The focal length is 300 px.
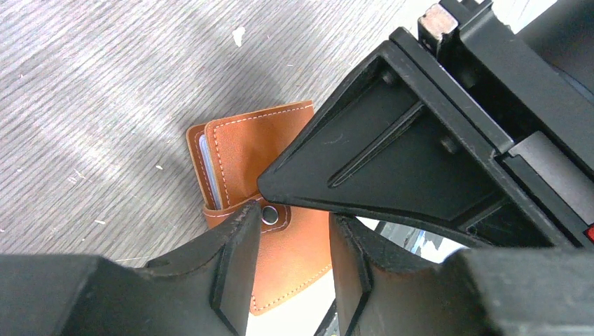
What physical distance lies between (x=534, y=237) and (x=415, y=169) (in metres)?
0.041

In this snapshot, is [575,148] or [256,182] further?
[256,182]

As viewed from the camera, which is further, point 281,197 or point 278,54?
point 278,54

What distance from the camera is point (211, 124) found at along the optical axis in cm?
13.2

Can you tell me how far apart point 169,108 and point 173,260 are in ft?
0.318

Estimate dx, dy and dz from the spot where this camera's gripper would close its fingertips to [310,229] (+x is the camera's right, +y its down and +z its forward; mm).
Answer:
(10, 16, 23)

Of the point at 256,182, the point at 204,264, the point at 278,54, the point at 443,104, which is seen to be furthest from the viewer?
the point at 278,54

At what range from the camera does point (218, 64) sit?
0.161 metres

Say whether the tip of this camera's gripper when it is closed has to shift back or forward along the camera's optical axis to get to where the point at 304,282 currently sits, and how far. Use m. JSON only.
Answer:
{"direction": "forward", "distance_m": 0.024}

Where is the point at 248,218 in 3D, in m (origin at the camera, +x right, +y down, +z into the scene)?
(-0.018, 0.018, 0.115)

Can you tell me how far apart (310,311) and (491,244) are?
0.164 m

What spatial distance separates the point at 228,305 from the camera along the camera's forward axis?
0.081 meters

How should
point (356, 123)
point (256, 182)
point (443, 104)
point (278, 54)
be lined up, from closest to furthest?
point (443, 104) → point (356, 123) → point (256, 182) → point (278, 54)

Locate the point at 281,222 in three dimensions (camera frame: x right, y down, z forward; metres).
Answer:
(-0.008, 0.027, 0.155)

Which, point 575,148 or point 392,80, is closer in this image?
point 575,148

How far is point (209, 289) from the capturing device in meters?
0.065

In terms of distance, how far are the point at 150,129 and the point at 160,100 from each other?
15mm

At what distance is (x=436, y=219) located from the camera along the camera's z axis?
0.104 m

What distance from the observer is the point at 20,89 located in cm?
11.3

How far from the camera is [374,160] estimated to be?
0.115 m

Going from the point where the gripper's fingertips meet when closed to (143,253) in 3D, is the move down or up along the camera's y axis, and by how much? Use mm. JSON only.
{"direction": "down", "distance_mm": 23}

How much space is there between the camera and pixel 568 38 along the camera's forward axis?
86mm

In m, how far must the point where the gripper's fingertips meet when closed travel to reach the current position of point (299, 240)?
0.028

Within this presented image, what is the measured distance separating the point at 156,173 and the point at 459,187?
0.131 meters

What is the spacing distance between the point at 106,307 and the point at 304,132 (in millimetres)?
97

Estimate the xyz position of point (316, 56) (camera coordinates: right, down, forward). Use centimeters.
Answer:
(1.3, -7.6, 20.3)

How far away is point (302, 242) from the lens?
16.9 cm
